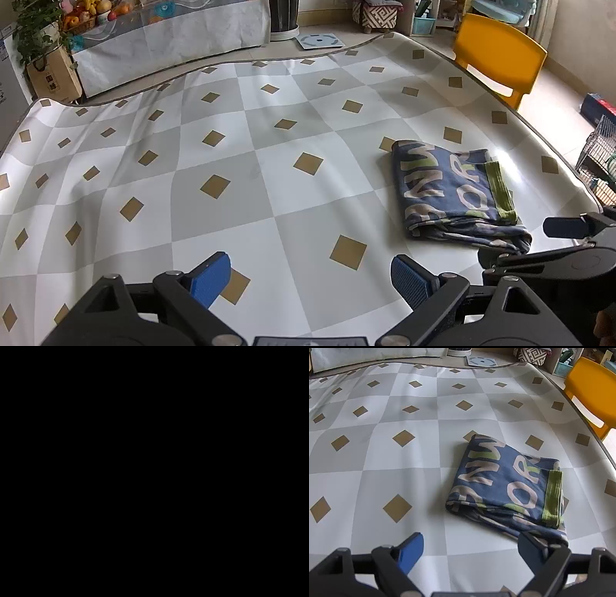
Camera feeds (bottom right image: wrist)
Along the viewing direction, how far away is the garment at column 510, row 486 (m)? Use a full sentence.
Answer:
Measured from the camera, the garment at column 510, row 486 is 0.391 m away.
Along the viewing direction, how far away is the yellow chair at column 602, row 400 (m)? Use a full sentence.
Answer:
Measured from the camera, the yellow chair at column 602, row 400 is 0.551 m away.
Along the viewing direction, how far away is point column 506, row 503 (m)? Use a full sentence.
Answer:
Measured from the camera, point column 506, row 503 is 0.360 m away.
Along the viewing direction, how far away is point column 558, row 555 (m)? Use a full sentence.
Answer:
Measured from the camera, point column 558, row 555 is 0.080 m away.
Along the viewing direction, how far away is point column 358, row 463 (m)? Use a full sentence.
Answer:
Measured from the camera, point column 358, row 463 is 0.414 m away.
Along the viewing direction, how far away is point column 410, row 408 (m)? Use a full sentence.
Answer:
Measured from the camera, point column 410, row 408 is 0.619 m away.
